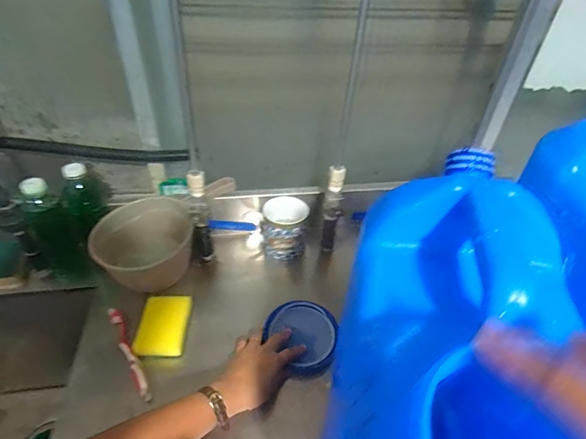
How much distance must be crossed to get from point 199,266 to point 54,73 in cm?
58.1

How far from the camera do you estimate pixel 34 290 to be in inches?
28.34

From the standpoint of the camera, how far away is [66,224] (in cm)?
70.1

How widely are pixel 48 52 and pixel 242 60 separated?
0.409 metres

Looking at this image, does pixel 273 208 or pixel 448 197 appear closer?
pixel 448 197

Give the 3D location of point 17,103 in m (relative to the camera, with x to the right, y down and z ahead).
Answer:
(-0.514, -0.216, 0.721)

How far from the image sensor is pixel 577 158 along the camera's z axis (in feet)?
1.398

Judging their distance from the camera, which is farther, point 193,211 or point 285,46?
point 285,46

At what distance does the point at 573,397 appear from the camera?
132mm

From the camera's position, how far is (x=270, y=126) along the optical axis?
949mm

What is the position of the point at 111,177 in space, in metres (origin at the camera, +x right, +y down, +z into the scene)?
(-0.397, -0.091, 0.847)

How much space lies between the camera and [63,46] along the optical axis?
2.623 feet

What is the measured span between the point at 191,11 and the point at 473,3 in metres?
0.651

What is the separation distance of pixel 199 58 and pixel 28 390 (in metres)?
0.858

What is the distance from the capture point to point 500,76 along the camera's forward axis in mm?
746

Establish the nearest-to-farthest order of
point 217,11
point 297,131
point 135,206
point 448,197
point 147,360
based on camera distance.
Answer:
point 448,197 → point 147,360 → point 135,206 → point 217,11 → point 297,131

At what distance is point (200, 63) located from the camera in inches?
32.85

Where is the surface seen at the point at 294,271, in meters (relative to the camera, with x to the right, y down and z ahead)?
(0.004, 0.107, 0.795)

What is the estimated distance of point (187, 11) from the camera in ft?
2.593

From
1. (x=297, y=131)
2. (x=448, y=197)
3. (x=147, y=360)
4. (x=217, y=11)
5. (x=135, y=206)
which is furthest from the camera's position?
(x=297, y=131)

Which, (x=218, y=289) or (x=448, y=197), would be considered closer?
(x=448, y=197)

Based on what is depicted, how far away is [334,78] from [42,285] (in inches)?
29.80

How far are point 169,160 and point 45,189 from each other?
231mm
